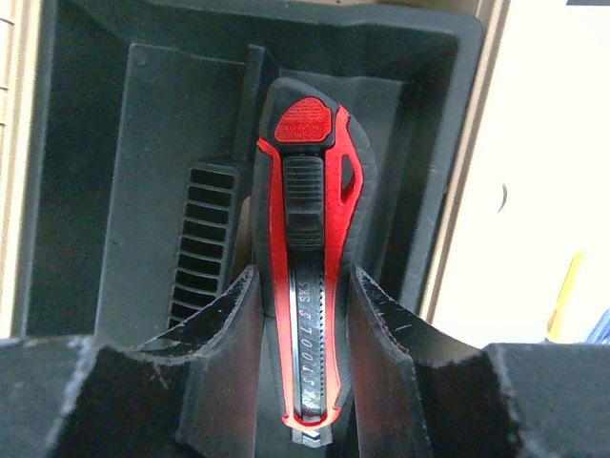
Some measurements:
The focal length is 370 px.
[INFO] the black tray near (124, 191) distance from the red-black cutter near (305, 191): 6.5 inches
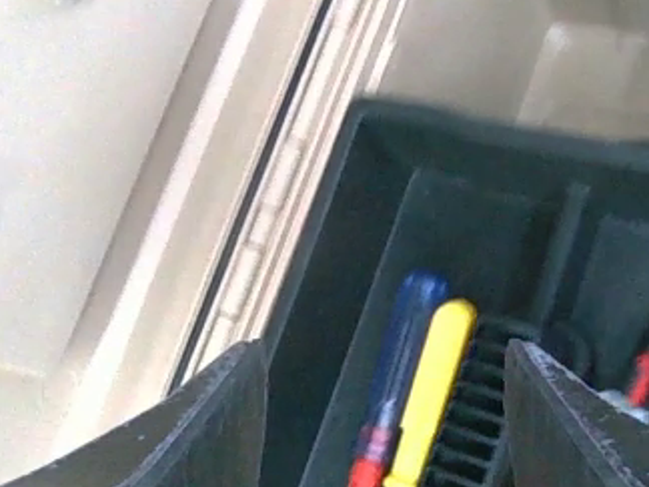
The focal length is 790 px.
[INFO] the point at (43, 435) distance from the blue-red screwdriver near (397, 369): 5.8 inches
